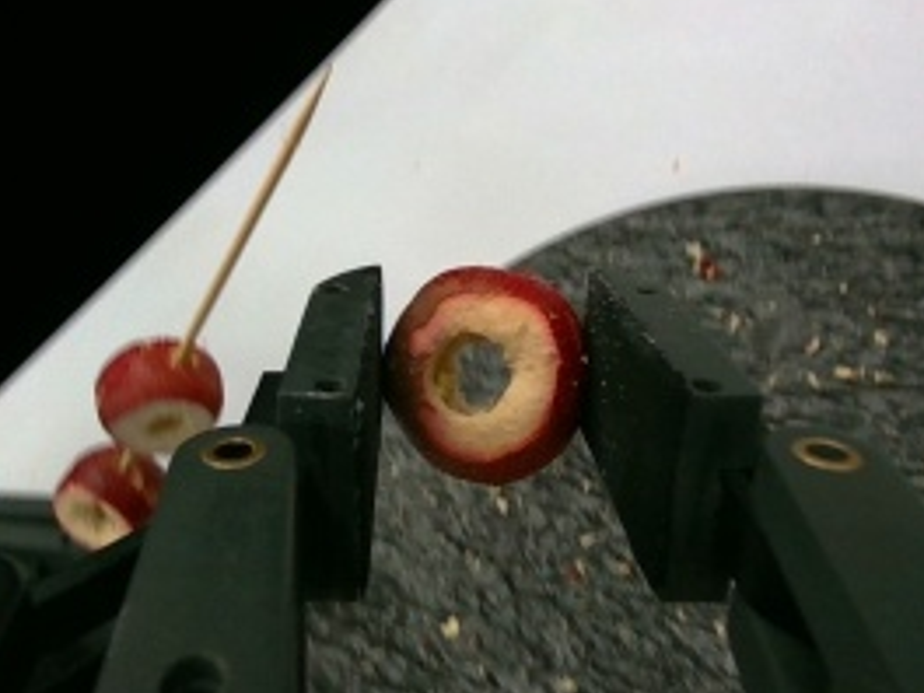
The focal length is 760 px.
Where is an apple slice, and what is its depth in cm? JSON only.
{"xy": [488, 320], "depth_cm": 10.7}
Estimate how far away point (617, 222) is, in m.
0.240
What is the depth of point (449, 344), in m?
0.108
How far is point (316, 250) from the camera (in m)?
0.383
